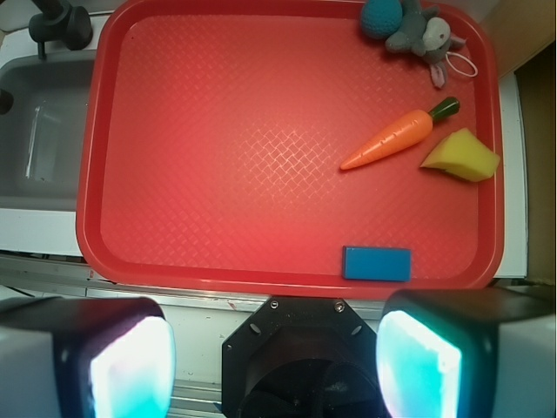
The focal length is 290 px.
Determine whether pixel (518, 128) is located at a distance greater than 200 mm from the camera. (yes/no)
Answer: yes
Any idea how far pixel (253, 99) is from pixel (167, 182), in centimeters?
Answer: 11.6 cm
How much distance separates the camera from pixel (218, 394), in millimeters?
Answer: 262 mm
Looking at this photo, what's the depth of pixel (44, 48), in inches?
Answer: 11.3 in
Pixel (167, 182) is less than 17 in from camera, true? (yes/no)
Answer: yes
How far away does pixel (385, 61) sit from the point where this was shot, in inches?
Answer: 11.1 in
